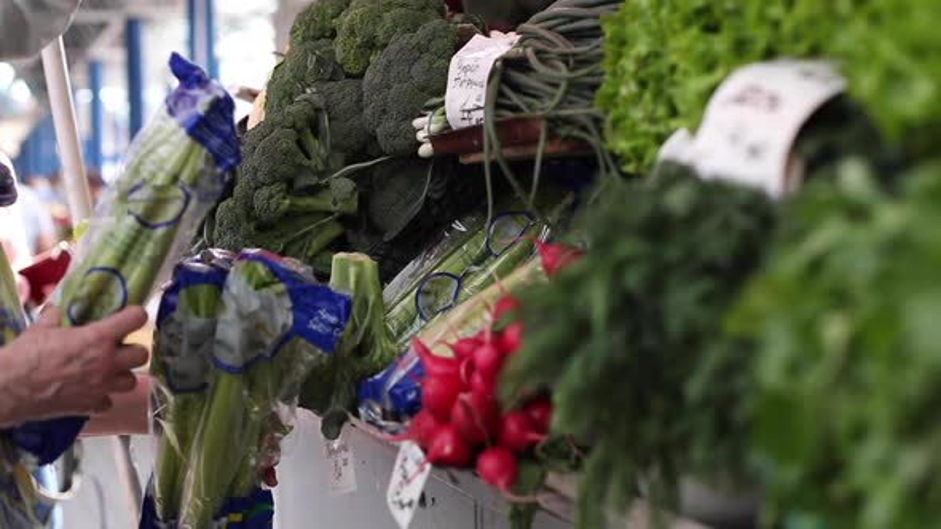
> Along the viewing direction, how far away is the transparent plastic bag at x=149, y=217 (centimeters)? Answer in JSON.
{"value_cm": 159.1}
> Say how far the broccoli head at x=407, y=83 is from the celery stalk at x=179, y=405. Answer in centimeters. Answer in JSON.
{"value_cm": 46.1}
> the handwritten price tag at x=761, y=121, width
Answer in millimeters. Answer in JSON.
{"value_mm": 87}
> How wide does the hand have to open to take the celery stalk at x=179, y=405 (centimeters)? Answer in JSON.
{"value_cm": 3.7}
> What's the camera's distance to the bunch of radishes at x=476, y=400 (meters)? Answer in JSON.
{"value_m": 1.443}
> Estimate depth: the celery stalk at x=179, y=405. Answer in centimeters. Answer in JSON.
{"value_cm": 172.6}
